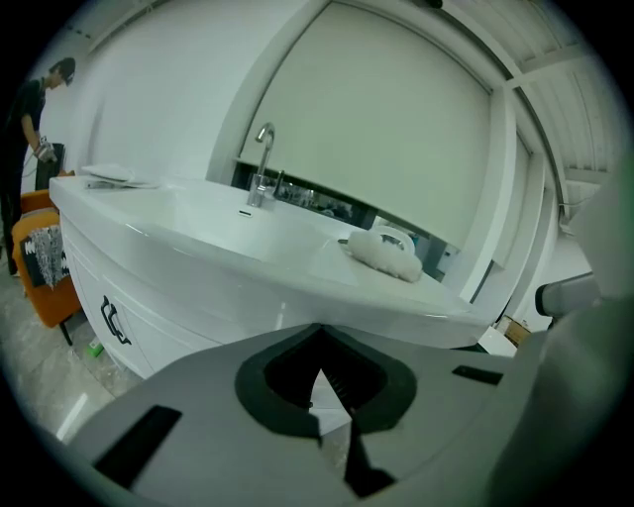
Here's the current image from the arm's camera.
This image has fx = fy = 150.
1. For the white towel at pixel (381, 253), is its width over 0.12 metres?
Nope.
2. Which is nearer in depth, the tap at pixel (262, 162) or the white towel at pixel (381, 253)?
The white towel.
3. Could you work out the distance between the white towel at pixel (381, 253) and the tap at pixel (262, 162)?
0.457 metres.
